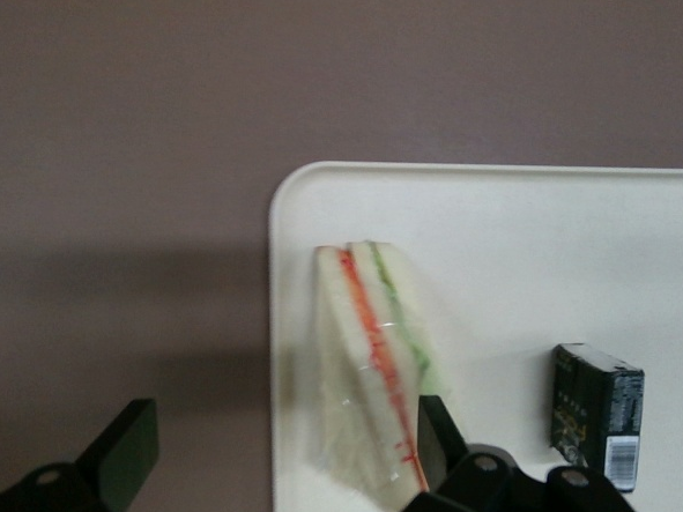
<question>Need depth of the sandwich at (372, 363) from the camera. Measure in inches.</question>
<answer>9.1 inches</answer>
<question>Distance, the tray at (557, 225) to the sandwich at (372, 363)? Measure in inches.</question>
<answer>6.2 inches</answer>
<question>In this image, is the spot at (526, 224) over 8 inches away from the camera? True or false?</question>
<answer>True</answer>
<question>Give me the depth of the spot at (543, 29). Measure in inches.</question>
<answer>11.1 inches</answer>
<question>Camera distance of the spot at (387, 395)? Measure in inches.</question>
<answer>8.8 inches</answer>
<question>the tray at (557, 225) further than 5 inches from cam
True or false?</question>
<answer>True</answer>
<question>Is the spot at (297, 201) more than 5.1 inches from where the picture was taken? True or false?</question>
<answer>True</answer>
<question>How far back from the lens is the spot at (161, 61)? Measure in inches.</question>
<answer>10.5 inches</answer>
